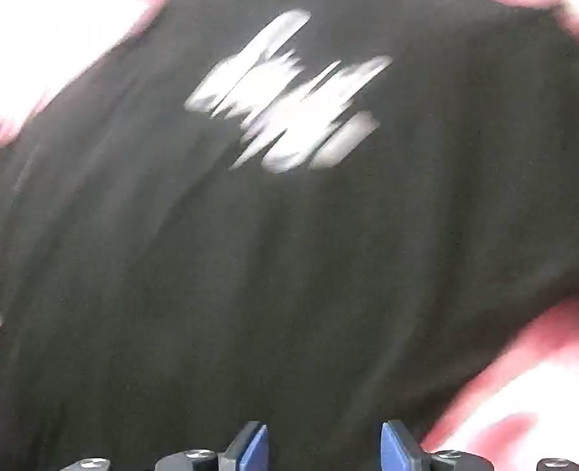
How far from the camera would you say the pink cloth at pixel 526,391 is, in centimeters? ~20.5 cm
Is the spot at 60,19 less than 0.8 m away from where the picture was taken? yes
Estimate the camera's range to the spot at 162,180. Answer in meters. ~0.344 m
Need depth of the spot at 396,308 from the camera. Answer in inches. ~9.6 in
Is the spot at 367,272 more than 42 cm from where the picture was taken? no
